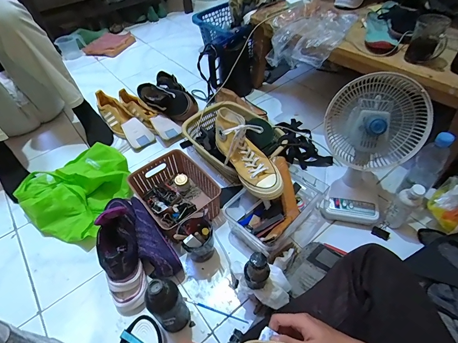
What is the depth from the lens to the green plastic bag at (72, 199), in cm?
85.2
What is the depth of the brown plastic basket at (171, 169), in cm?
81.5
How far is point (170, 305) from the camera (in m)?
0.53
